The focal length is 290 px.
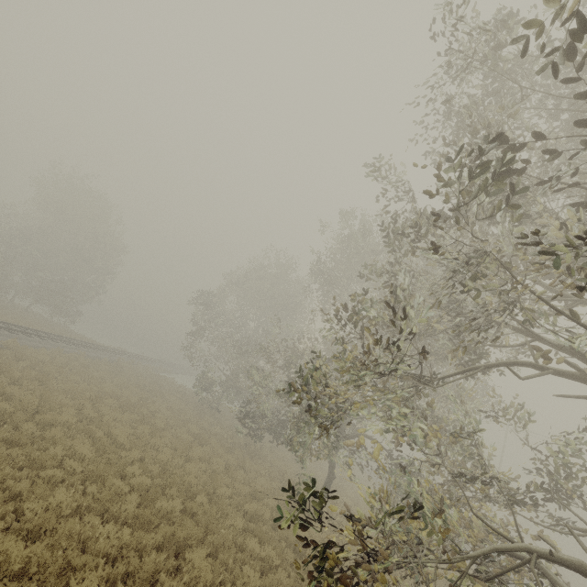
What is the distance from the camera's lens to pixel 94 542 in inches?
243

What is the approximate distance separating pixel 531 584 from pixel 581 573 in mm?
1818

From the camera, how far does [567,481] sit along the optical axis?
7578 millimetres

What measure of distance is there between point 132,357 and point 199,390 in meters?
17.9

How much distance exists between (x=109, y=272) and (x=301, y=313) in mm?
24550

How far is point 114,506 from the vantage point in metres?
7.29

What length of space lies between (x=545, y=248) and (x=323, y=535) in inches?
473

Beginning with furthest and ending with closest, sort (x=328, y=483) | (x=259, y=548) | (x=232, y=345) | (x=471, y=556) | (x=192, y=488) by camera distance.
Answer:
(x=232, y=345) → (x=328, y=483) → (x=192, y=488) → (x=259, y=548) → (x=471, y=556)

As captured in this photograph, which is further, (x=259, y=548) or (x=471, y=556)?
(x=259, y=548)

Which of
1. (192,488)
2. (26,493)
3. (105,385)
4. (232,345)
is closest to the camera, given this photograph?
(26,493)

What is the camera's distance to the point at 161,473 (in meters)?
10.1

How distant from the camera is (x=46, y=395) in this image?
1183 centimetres

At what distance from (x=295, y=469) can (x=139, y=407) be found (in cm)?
1133

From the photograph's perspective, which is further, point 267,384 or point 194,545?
point 267,384

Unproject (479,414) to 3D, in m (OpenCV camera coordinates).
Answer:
(7.02, 4.56, 11.09)

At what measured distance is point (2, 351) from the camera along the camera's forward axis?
1502 centimetres

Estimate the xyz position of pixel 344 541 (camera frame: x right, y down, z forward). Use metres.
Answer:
(2.02, 9.83, 11.62)

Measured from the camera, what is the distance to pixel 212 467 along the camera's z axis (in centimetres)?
1294

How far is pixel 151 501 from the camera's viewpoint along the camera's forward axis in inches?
326

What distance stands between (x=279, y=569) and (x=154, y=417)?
38.1 feet

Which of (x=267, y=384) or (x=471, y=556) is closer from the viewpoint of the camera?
(x=471, y=556)

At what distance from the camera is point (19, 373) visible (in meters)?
13.1

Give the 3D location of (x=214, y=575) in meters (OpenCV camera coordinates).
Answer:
(-1.86, 6.61, 6.88)
